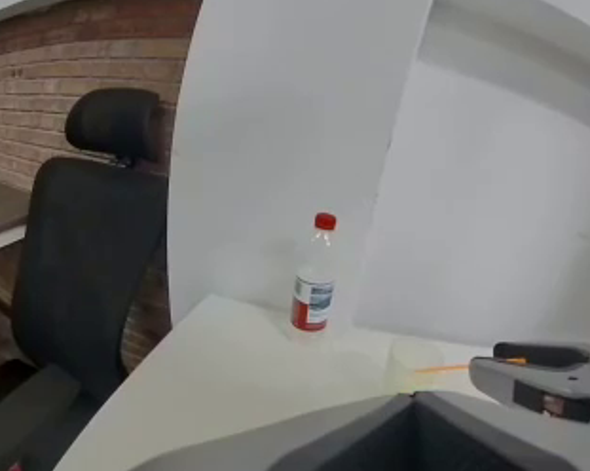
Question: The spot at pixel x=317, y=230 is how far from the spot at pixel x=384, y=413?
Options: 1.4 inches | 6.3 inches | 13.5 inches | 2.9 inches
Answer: 13.5 inches

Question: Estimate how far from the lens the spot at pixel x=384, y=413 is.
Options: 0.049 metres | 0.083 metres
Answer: 0.083 metres

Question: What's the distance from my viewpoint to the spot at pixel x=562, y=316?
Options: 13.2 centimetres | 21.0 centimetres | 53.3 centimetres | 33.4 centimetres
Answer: 53.3 centimetres

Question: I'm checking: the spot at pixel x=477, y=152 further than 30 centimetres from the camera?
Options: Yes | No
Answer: Yes

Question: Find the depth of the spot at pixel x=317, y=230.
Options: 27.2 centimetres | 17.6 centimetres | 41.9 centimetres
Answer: 41.9 centimetres

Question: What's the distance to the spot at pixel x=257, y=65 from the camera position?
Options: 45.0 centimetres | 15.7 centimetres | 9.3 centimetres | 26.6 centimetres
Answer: 45.0 centimetres

